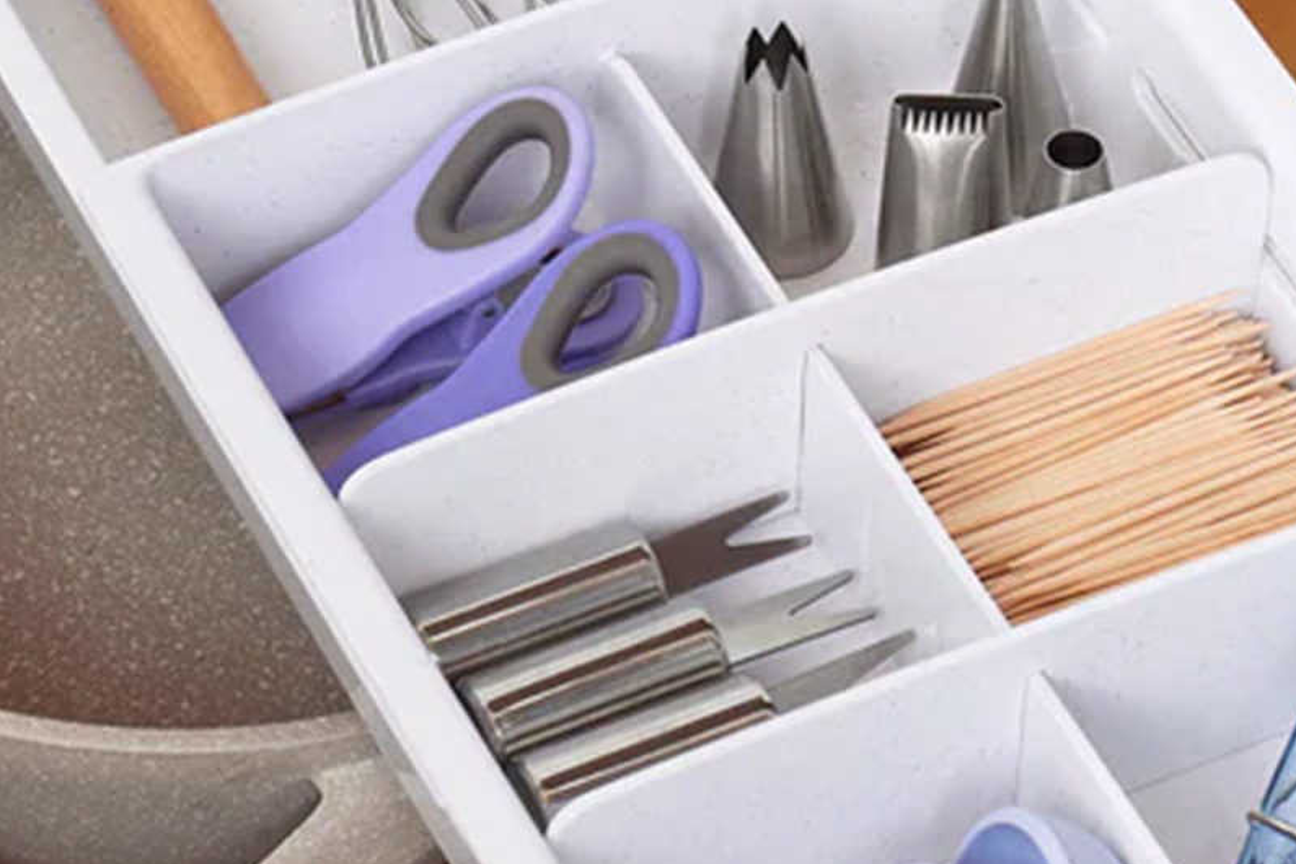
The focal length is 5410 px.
What depth would a depth sensor at the camera report for the white divider located at x=899, y=727? Round it.
83 centimetres
Looking at this photo, what's the depth of the purple handled scissors located at x=458, y=287? Round it.
86 centimetres
